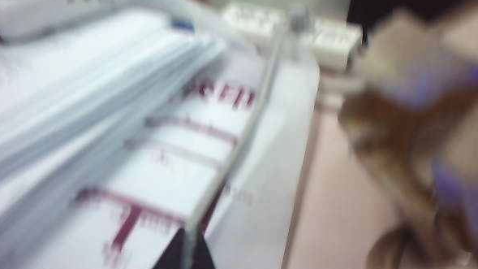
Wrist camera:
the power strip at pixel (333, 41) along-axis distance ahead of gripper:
0.364 m
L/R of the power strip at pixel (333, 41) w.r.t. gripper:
right
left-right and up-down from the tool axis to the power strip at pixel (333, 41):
right 0.139 m and down 0.092 m
